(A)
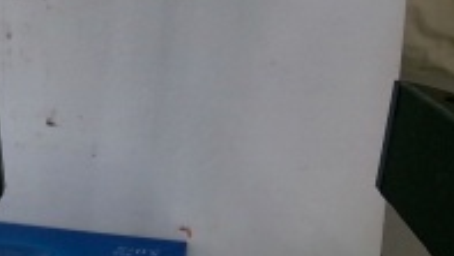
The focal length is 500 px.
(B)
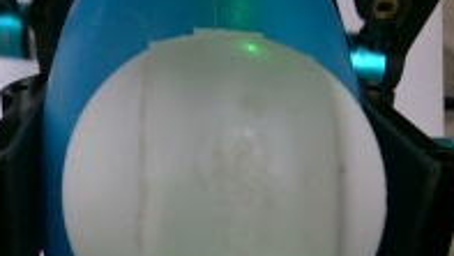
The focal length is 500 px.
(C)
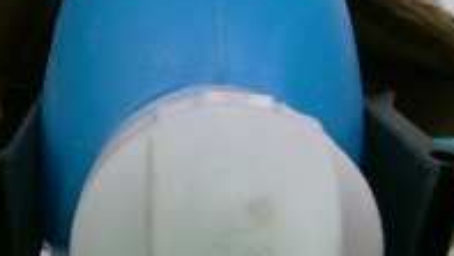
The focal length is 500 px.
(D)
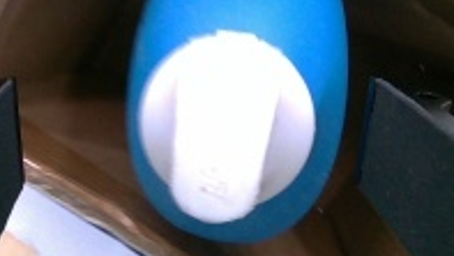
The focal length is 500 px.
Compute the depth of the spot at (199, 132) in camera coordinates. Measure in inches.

4.3 inches

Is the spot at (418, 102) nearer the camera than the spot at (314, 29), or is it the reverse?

The spot at (418, 102)

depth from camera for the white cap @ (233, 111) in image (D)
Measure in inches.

4.2 inches

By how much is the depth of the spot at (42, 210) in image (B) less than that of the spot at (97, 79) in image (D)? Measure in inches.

6.8 inches

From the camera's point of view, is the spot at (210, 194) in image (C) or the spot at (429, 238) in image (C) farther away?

The spot at (429, 238) in image (C)

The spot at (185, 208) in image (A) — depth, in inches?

15.4 inches

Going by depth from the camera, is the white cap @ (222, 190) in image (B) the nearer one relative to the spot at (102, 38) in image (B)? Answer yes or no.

Yes

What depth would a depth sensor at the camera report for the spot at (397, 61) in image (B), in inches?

5.1 inches

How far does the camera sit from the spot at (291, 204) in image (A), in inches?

15.5 inches

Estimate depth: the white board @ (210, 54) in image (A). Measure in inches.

14.7 inches

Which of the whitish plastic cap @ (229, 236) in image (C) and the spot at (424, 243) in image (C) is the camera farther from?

The spot at (424, 243) in image (C)

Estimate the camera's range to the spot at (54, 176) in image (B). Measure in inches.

3.3 inches

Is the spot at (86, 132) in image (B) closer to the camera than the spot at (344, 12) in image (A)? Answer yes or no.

Yes

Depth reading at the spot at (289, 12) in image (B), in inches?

3.2 inches

